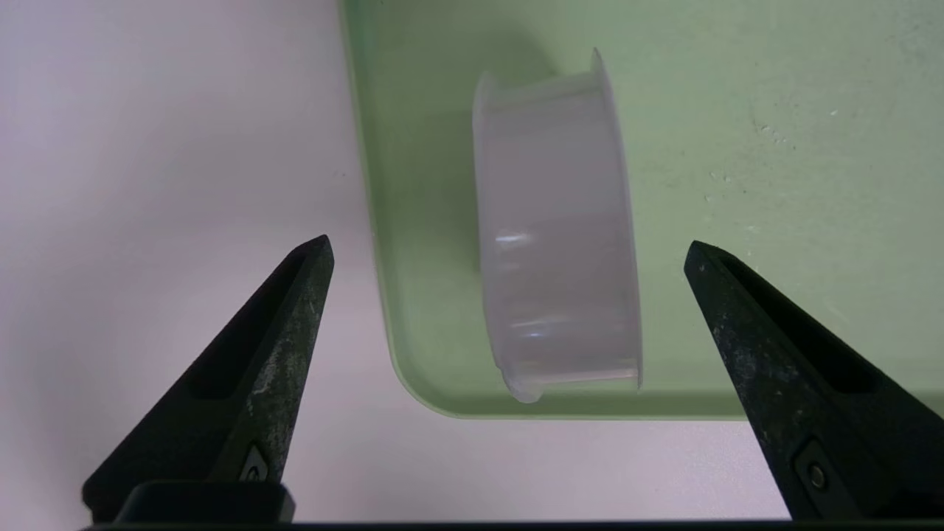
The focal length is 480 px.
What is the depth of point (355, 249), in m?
0.226
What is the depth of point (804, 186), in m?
0.187
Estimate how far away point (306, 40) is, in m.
0.205
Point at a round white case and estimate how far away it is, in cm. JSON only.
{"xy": [556, 229], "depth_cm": 10.6}
